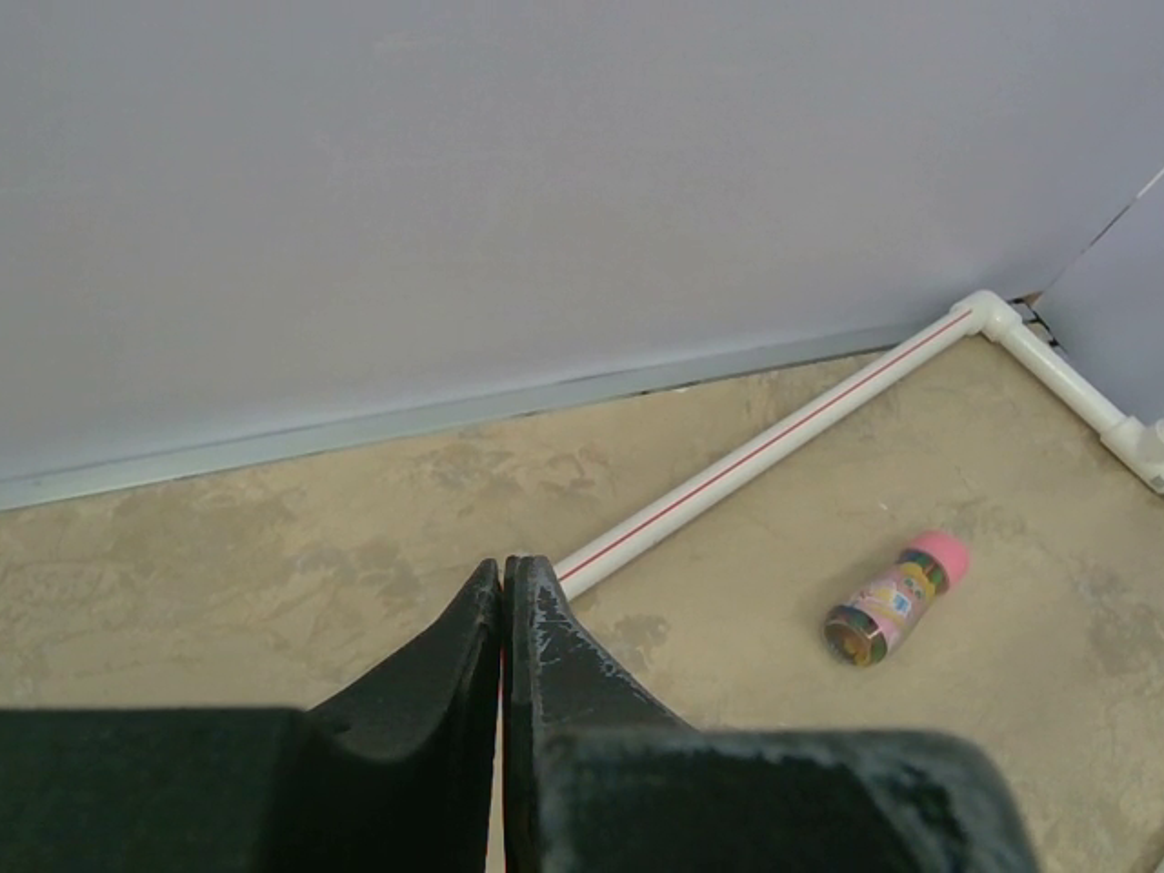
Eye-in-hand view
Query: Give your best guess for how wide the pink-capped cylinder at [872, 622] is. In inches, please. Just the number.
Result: 1.5
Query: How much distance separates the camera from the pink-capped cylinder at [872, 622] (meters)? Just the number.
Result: 0.511
